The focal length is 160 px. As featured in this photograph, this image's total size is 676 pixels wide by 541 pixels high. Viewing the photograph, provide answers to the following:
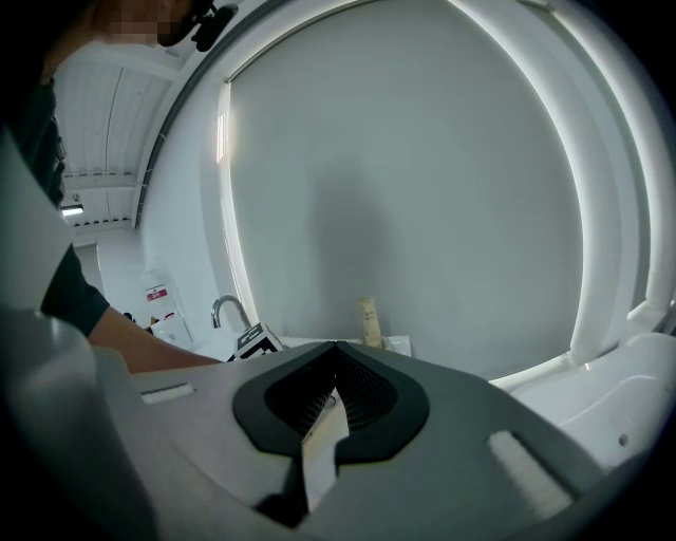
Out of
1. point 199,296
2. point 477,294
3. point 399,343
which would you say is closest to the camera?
point 399,343

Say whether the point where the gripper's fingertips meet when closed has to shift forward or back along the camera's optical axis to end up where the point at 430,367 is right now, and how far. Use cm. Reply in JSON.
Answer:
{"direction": "back", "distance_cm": 3.4}

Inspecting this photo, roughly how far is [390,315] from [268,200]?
67.0 centimetres

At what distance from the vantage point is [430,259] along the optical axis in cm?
46.5

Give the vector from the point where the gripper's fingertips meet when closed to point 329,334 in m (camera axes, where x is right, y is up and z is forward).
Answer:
(-0.040, -0.237, 0.525)

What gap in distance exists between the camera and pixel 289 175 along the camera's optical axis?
573 millimetres

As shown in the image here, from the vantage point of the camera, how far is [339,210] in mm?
533

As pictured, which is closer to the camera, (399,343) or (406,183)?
(399,343)

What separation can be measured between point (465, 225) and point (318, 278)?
53.5cm

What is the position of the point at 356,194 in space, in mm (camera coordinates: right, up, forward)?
(53, 232, 504)

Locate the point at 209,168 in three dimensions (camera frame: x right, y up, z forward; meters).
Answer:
(-0.673, 0.496, 0.611)

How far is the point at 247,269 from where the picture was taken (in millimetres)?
734

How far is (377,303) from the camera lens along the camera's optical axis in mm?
543

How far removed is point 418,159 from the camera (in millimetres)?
420

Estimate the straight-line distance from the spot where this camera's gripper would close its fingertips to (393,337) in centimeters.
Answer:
35.6

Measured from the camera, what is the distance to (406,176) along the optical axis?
0.445 metres

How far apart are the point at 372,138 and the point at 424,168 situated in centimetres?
19.9

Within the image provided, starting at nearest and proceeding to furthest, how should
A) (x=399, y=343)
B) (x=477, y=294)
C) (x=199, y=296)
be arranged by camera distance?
(x=399, y=343)
(x=477, y=294)
(x=199, y=296)

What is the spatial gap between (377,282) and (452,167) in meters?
0.449

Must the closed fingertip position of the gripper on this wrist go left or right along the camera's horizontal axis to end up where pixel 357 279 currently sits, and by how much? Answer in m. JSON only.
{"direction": "right", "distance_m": 0.067}

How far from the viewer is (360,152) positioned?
0.472 m

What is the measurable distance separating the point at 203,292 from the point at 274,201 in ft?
1.730

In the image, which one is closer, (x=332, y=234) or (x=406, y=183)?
(x=406, y=183)

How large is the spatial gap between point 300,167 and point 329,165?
0.121 metres

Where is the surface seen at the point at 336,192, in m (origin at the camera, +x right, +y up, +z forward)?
(-0.014, 0.249, 0.525)

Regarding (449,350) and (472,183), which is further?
(449,350)

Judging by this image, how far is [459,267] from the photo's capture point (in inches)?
17.19
